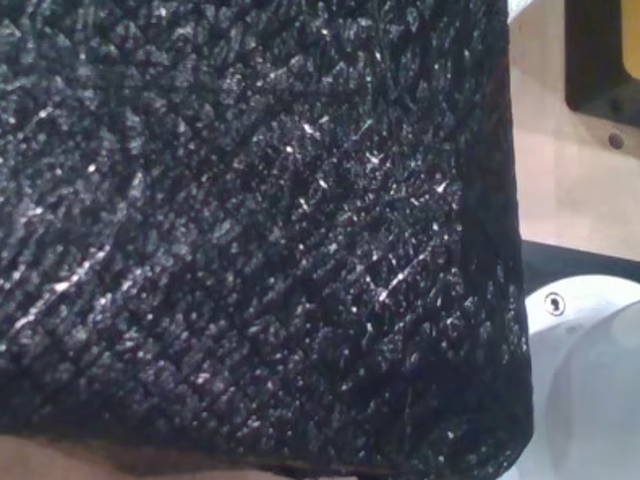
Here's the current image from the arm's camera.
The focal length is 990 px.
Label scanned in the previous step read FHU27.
Which is further into the scene, the surface at [72, 117] or the surface at [585, 62]? Reply in plain English.
Answer:
From the camera's viewpoint, the farther of the surface at [72, 117] and the surface at [585, 62] is the surface at [585, 62].
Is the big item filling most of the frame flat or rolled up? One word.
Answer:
Flat
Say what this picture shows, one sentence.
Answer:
A close-up of a shiny black textured object with a rounded corner, with part of a white curved object next to it.
From where this photo was taken, how far away is the surface at [336, 31] in metres? Reply in plain English.
Answer:
From the lens, the surface at [336, 31] is about 0.271 m away.
distance from camera to the surface at [413, 372] in metres? Reply in plain English.
Answer:
The distance between the camera and the surface at [413, 372] comes out to 0.247 m.
What distance separates the mat at [130, 143] from the camera in metres? Reply in plain English.
Answer:
Judging by eye, the mat at [130, 143] is 0.233 m from the camera.
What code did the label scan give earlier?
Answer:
The label scan gave FHU27.
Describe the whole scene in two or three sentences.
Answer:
A glossy black, rough-textured object with a rounded corner fills most of the view. To its right are a pale tan surface, part of a white curved object at the bottom, and a dark item with a yellow patch at the top.
